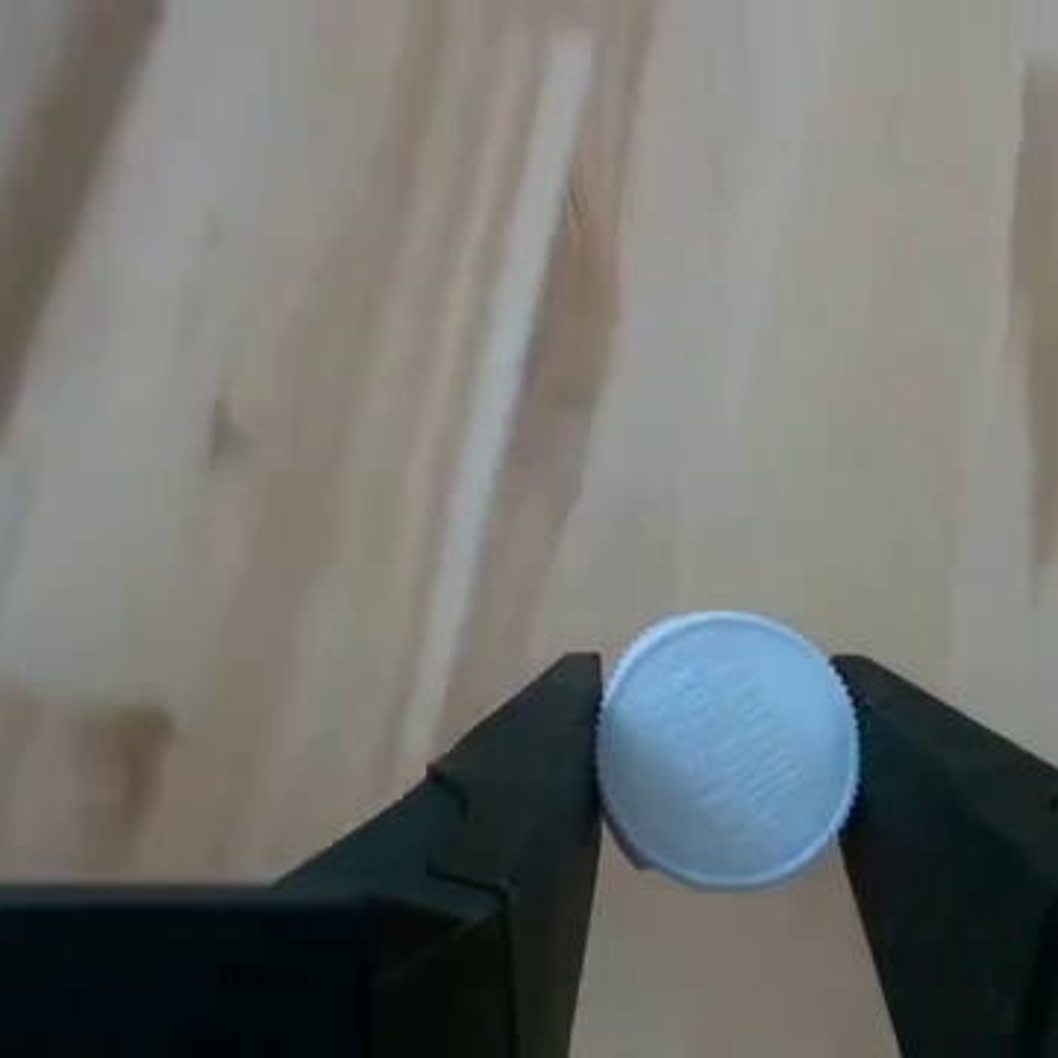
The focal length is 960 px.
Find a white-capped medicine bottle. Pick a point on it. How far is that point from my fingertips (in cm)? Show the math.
Where the fingertips would meet: at (732, 704), depth ~ 11.0 cm
White-capped medicine bottle: at (721, 753), depth ~ 9.2 cm
Ahead = object depth - fingertip depth = 9.2 - 11.0 = -1.8 cm
Right of the fingertips ~ -0.3 cm
Down from the fingertips ~ 0.2 cm
Total distance = sqrt(ahead**2 + right**2 + down**2) = sqrt((-1.8)**2 + (-0.3)**2 + 0.2**2) = 1.8 cm
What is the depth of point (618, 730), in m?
0.09
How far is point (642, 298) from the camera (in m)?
0.19
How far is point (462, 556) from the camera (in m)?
0.17
